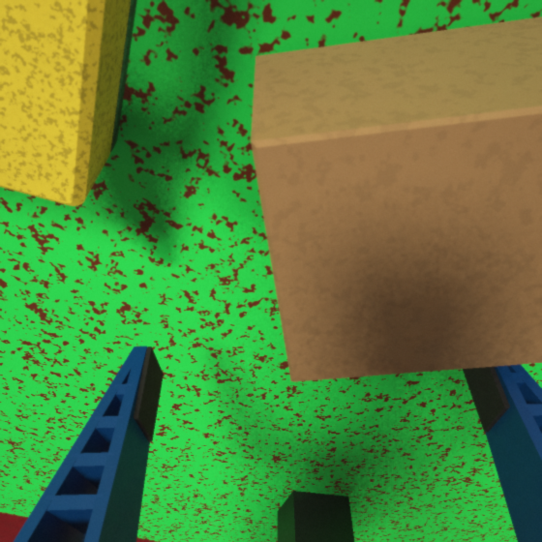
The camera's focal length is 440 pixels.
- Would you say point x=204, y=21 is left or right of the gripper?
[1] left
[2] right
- 1
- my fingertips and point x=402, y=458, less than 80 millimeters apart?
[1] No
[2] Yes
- 1
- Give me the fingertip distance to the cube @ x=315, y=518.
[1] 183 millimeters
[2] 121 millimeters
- 1
